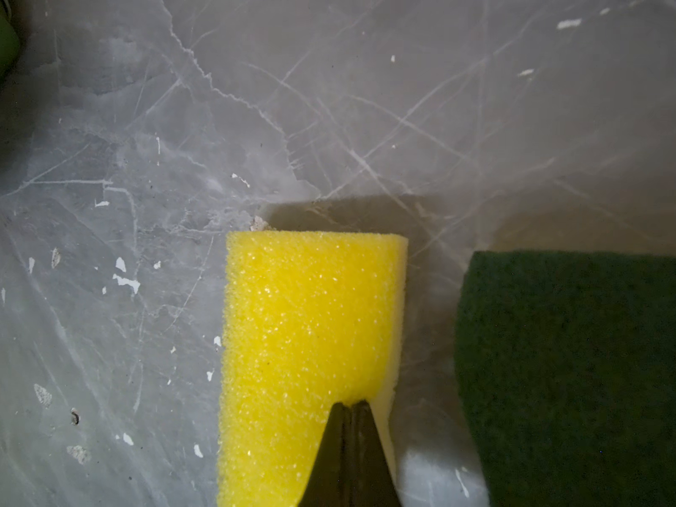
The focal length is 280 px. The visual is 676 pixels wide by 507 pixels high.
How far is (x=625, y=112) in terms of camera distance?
86 mm

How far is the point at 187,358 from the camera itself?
5.97 inches

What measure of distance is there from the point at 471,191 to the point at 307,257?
2.49 inches

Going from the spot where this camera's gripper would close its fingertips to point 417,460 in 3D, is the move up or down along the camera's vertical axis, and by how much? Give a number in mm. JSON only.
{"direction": "down", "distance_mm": 23}

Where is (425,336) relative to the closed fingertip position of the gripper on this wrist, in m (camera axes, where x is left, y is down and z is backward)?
(-0.031, -0.022, -0.013)

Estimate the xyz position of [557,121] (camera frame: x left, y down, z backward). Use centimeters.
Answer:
(-7.3, -4.1, -9.3)

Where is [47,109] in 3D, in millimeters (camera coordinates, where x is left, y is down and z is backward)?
(199, -92, -201)

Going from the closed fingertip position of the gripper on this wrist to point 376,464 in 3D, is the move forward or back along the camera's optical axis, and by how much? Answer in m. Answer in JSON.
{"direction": "back", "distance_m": 0.028}

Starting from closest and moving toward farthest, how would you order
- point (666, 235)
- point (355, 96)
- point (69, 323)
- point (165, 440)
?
point (666, 235) → point (355, 96) → point (165, 440) → point (69, 323)

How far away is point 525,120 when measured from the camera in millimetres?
96

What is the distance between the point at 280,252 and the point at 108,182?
14.3 cm

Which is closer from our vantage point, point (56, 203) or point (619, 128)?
point (619, 128)

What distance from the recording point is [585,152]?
9.0 centimetres

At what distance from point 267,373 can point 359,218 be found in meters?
0.066

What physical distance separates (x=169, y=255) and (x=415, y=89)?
0.473 feet

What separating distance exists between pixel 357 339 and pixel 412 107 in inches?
3.31

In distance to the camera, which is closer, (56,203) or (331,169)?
(331,169)

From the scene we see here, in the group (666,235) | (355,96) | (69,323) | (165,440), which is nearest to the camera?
(666,235)

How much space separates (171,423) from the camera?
156 millimetres

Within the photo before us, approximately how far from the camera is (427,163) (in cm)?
10.8

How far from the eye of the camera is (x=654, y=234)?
0.084 metres

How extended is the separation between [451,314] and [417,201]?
0.042 metres

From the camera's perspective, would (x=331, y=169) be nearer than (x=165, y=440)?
Yes

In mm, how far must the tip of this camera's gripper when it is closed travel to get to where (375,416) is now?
10

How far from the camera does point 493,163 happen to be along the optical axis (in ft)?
0.327

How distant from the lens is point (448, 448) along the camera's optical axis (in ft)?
0.341

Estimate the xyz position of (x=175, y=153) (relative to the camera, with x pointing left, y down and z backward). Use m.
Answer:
(0.088, -0.051, -0.156)
